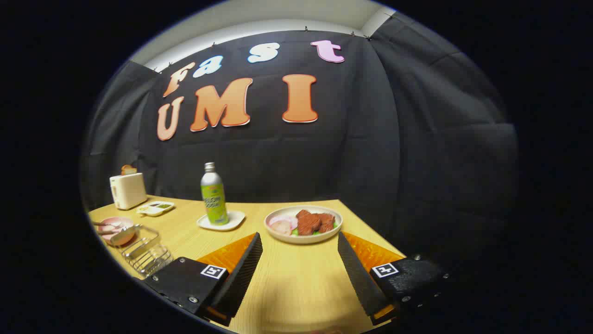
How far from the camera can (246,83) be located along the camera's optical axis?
624mm

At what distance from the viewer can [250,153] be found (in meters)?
0.67

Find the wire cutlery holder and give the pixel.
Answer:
(145,253)

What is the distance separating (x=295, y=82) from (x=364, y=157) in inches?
21.11

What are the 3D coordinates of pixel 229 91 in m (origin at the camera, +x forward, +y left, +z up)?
(0.629, 0.375, 0.497)

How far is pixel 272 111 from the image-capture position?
0.65m

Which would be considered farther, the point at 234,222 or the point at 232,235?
the point at 234,222

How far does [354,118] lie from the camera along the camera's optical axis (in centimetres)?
65.2

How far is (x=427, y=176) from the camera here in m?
0.46

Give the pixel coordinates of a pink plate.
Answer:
[114,230]

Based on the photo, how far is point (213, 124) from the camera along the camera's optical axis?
651mm

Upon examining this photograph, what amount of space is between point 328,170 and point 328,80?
53.5 cm

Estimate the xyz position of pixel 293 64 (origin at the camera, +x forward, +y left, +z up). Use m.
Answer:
(0.614, 0.037, 0.672)

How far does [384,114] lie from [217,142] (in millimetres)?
827

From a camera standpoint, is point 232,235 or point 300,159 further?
point 300,159

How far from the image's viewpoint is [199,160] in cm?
67.8

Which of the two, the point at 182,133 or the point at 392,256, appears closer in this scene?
the point at 392,256

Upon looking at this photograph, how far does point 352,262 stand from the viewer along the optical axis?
9.0cm

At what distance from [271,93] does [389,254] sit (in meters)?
0.78
